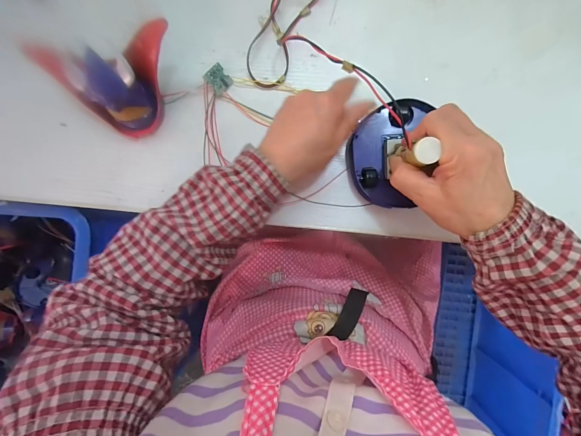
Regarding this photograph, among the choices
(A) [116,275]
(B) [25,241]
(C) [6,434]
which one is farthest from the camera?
(B) [25,241]

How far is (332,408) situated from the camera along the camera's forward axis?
21.7 centimetres

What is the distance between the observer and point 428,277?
51.0 centimetres

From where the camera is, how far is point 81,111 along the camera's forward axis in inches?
12.73

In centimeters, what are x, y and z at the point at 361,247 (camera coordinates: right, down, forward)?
(12.8, 5.2, 51.3)

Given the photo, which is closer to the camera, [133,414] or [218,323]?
[133,414]

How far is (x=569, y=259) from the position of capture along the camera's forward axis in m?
0.205

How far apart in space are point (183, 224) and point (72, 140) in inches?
8.20

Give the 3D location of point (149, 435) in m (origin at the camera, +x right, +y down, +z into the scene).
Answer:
(-0.088, 0.137, 0.180)

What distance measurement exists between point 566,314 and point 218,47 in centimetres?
41.3

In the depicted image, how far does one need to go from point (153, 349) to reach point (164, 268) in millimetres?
63

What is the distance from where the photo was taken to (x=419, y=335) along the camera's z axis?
463mm

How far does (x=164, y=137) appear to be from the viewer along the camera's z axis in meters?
0.324

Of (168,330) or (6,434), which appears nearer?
(6,434)

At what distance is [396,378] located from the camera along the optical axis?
247mm

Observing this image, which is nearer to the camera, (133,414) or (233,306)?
(133,414)

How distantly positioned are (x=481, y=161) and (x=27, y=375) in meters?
0.346

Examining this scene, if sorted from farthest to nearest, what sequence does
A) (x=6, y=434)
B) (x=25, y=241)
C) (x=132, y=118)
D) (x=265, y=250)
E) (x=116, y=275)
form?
1. (x=25, y=241)
2. (x=265, y=250)
3. (x=132, y=118)
4. (x=116, y=275)
5. (x=6, y=434)

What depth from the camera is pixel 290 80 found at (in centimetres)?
32.2

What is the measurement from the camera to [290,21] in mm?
317

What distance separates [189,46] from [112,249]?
0.239 meters

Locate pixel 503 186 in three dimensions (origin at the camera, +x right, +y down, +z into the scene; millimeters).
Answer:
(164, -24, 220)

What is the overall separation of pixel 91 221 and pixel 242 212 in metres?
0.238
